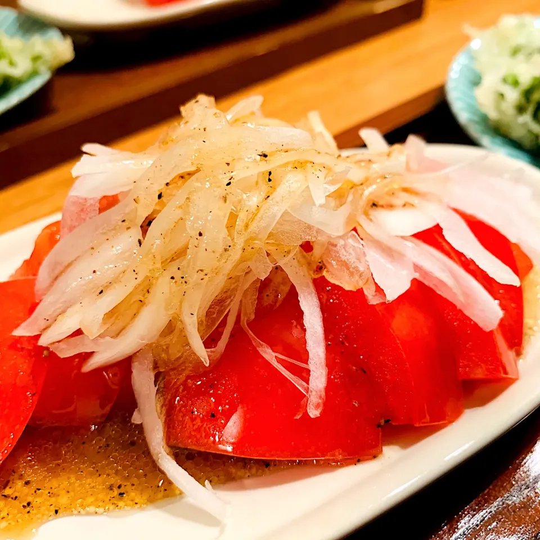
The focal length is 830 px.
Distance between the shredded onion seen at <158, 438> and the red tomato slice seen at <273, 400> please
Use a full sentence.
The vector from the shredded onion seen at <158, 438> to the red tomato slice seen at <273, 400> has a length of 1.1 inches.

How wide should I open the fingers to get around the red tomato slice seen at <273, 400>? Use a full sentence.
The red tomato slice seen at <273, 400> is roughly 1.9 inches across.

